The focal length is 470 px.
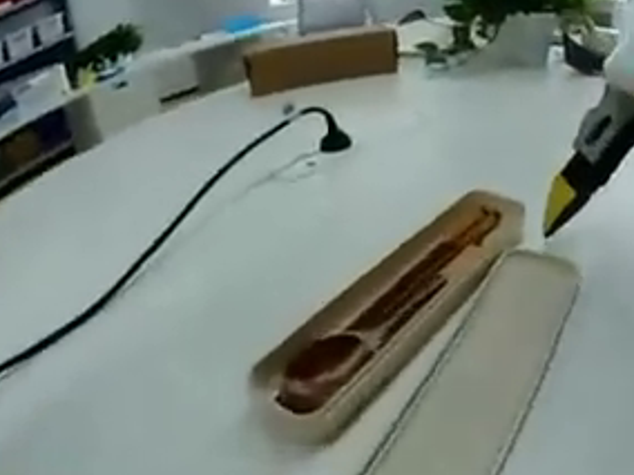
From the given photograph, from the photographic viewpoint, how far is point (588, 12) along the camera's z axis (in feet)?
2.845

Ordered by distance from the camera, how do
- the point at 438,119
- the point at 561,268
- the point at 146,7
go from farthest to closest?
the point at 146,7, the point at 438,119, the point at 561,268

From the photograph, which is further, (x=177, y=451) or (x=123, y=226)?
(x=123, y=226)

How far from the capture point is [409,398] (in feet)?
0.739

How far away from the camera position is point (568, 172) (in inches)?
11.36

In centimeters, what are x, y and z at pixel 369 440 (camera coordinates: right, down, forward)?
(2.3, 9.6, 20.9)

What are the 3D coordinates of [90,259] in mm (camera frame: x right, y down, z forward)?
(-231, 10, 444)

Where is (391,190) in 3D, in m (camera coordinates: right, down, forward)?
(0.067, -0.044, 0.434)

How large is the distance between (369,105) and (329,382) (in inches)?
21.88

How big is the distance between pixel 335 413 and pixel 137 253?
28.8cm

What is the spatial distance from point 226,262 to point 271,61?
621 mm

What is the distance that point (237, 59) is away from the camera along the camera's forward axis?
3.130m

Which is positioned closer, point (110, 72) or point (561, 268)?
point (561, 268)

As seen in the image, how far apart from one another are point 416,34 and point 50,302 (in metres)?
0.857

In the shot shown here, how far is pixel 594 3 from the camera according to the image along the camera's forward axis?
2.780 feet

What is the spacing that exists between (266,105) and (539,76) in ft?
1.690

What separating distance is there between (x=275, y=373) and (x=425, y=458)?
0.086 metres

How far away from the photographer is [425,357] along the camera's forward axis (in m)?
0.247

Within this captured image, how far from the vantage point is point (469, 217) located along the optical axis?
0.336 meters

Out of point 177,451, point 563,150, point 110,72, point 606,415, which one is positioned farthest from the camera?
point 110,72

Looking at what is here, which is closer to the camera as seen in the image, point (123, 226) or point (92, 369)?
point (92, 369)

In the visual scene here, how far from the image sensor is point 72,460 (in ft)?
0.759

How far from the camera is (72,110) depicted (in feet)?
9.180
